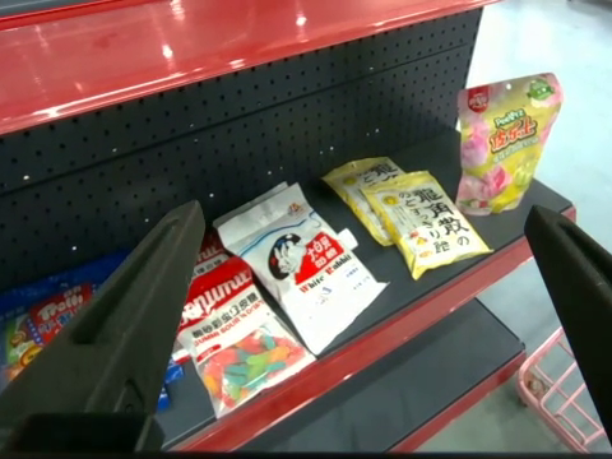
Prompt: Estimate depth: point (434, 407).
a) 4.760 m
b) 2.669 m
c) 0.839 m
d) 1.497 m
Response: c) 0.839 m

Prompt: From where this photo was taken, how far away is point (316, 193)?
a) 0.479 m
b) 0.717 m
Response: b) 0.717 m

Prompt: Of the two, point (574, 131) and point (474, 318), which is closest to the camera?
a) point (574, 131)
b) point (474, 318)
Response: b) point (474, 318)

Prompt: Need depth of point (392, 103) from the camera.
a) 0.721 m
b) 2.646 m
c) 1.381 m
Response: a) 0.721 m

Prompt: distance camera point (21, 77)
a) 1.080 m
b) 0.176 m
c) 0.589 m
d) 0.322 m
Response: b) 0.176 m

